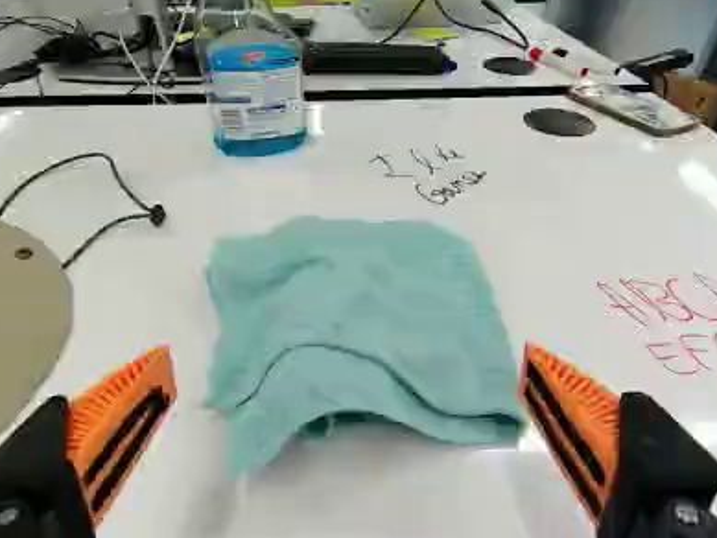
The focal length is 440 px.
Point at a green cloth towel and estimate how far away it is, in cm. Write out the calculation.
Location: (351, 317)
Opposite edges: (214, 353), (498, 318)
Size in the image = sqrt((498 - 214)^2 + (353 - 318)^2) = 286 px
Actual size ≈ 18.8 cm
Depth = focal length * actual size / size in the image = 440 * 18.8 / 286 = 28.9 cm
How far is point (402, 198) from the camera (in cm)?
44.2
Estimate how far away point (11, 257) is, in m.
0.322
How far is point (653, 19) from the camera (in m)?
2.235
